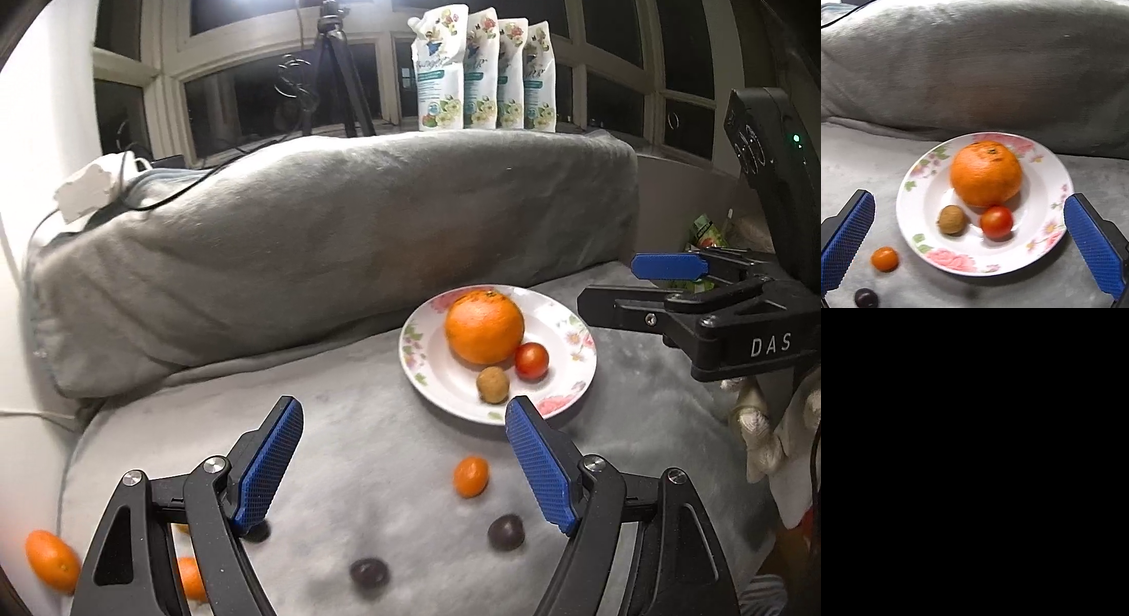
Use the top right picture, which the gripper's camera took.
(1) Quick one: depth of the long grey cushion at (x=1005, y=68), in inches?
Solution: approximately 9.7 in
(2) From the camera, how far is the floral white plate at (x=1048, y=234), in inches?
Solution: approximately 7.6 in
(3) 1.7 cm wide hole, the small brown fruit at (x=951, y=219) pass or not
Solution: no
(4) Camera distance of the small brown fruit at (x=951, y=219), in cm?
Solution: approximately 22.0 cm
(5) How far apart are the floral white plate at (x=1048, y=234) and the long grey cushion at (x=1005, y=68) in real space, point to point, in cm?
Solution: approximately 17.1 cm
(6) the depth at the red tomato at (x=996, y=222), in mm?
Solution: approximately 207 mm
